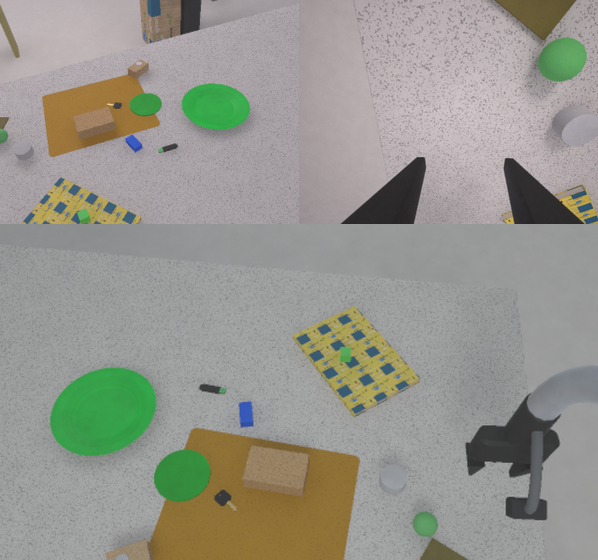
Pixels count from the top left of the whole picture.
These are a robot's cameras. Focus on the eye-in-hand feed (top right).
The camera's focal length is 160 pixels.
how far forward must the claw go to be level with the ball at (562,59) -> 0.055 m.
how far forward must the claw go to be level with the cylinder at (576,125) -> 0.072 m.
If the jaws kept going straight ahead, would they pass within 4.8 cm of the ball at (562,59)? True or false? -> False.
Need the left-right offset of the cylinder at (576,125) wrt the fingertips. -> Right by 0.130 m.
